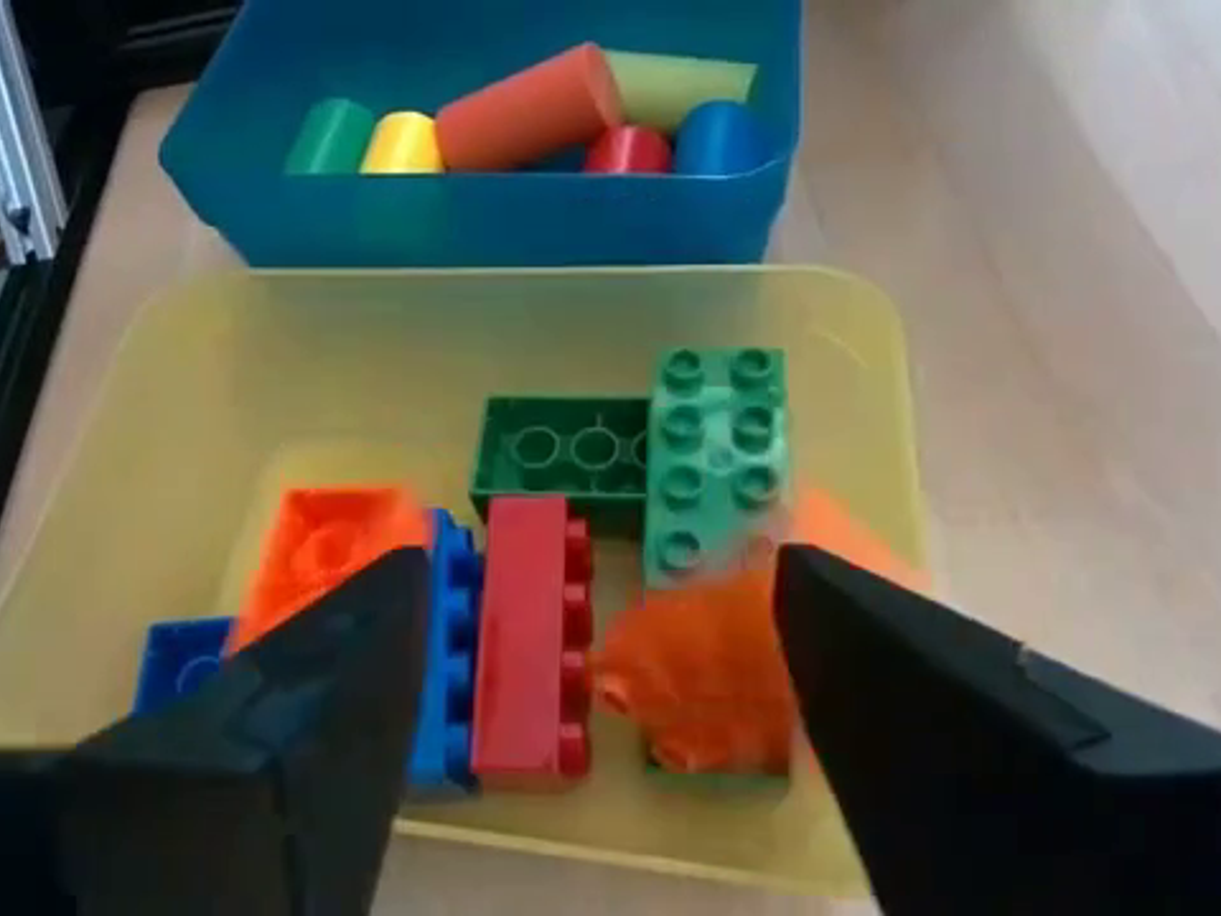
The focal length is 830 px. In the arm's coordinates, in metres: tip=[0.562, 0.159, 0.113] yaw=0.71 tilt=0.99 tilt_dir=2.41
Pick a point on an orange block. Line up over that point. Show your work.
Orange block: pixel (713, 675)
Going straight down, the gripper lands at: (658, 790)
Gap right in the picture ≈ 0.015 m
Gap up in the picture ≈ 0.012 m
Picture right, in the arm's axes = (cos(yaw), sin(yaw)) = (cos(0.71), sin(0.71)) = (0.758, 0.652)
Picture up, in the arm's axes = (-sin(yaw), cos(yaw)) = (-0.652, 0.758)
Move = gap right × picture right + gap up × picture up = 0.015 × (0.758, 0.652) + 0.012 × (-0.652, 0.758) = (0.004, 0.019) m
Target = tip + move = (0.562, 0.159) + (0.004, 0.019) = (0.566, 0.178) m
Distance to move = √(0.004² + 0.019²) = 0.019 m
Lined up already (within 0.02 m)? 0.019 < 0.02, so yes
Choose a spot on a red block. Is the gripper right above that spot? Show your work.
Red block: pixel (525, 634)
Going straight down, the gripper lands at: (658, 790)
Gap right in the picture ≈ -0.025 m
Gap up in the picture ≈ 0.025 m
Picture right, in the arm's axes = (cos(yaw), sin(yaw)) = (cos(0.71), sin(0.71)) = (0.758, 0.652)
Picture up, in the arm's axes = (-sin(yaw), cos(yaw)) = (-0.652, 0.758)
Move = gap right × picture right + gap up × picture up = -0.025 × (0.758, 0.652) + 0.025 × (-0.652, 0.758) = (-0.035, 0.003) m
Target = tip + move = (0.562, 0.159) + (-0.035, 0.003) = (0.527, 0.162) m
Distance to move = √((-0.035)² + 0.003²) = 0.035 m
Lined up (within 0.02 m)? 0.035 ≥ 0.02, so no
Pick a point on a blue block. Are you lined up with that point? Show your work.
Blue block: pixel (448, 634)
Going straight down, the gripper lands at: (658, 790)
Gap right in the picture ≈ -0.042 m
Gap up in the picture ≈ 0.026 m
Picture right, in the arm's axes = (cos(yaw), sin(yaw)) = (cos(0.71), sin(0.71)) = (0.758, 0.652)
Picture up, in the arm's axes = (-sin(yaw), cos(yaw)) = (-0.652, 0.758)
Move = gap right × picture right + gap up × picture up = -0.042 × (0.758, 0.652) + 0.026 × (-0.652, 0.758) = (-0.049, -0.008) m
Target = tip + move = (0.562, 0.159) + (-0.049, -0.008) = (0.513, 0.151) m
Distance to move = √((-0.049)² + (-0.008)²) = 0.050 m
Lined up (within 0.02 m)? 0.050 ≥ 0.02, so no
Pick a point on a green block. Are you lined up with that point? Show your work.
Green block: pixel (713, 459)
Going straight down, the gripper lands at: (658, 790)
Gap right in the picture ≈ 0.020 m
Gap up in the picture ≈ 0.059 m
Picture right, in the arm's axes = (cos(yaw), sin(yaw)) = (cos(0.71), sin(0.71)) = (0.758, 0.652)
Picture up, in the arm's axes = (-sin(yaw), cos(yaw)) = (-0.652, 0.758)
Move = gap right × picture right + gap up × picture up = 0.020 × (0.758, 0.652) + 0.059 × (-0.652, 0.758) = (-0.023, 0.058) m
Target = tip + move = (0.562, 0.159) + (-0.023, 0.058) = (0.539, 0.217) m
Distance to move = √((-0.023)² + 0.058²) = 0.062 m
Lined up (within 0.02 m)? 0.062 ≥ 0.02, so no
